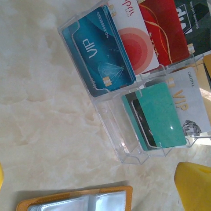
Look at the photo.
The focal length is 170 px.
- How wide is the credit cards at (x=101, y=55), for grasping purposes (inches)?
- Best guess: 2.4 inches.
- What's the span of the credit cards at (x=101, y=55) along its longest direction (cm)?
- around 9.1 centimeters
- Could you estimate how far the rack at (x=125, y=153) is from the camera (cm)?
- The depth is 25.2 centimeters.
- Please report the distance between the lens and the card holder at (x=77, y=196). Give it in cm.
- About 19.6 centimeters.
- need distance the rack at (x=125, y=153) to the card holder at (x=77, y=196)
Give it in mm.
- Around 94 millimeters, point to point.
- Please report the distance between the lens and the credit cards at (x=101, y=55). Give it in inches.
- Its depth is about 7.6 inches.
